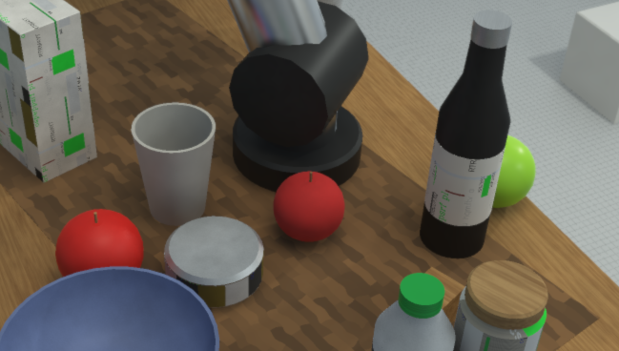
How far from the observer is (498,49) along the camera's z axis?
0.770 meters

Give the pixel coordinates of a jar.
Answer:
[497,331]

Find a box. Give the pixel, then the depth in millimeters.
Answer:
[32,72], 868 millimeters

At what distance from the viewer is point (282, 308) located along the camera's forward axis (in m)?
0.834

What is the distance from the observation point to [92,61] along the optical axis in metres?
1.112

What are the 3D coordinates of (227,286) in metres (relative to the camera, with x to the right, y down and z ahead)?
(-0.068, 0.092, 0.812)

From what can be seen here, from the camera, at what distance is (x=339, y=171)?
3.095ft

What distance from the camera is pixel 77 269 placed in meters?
0.796

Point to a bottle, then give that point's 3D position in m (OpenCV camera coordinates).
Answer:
[469,145], at (0.132, -0.025, 0.810)

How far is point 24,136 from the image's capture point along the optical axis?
93.0 cm

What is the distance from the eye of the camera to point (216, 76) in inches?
43.29

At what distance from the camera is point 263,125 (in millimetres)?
917

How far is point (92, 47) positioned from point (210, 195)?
299 millimetres

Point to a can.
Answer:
(216, 259)

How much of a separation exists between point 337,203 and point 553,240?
21.1 centimetres

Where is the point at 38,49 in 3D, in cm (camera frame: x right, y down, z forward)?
(-23.9, -11.1, 86.0)

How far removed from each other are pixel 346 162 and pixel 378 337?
0.292 meters

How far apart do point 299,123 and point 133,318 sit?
0.235m
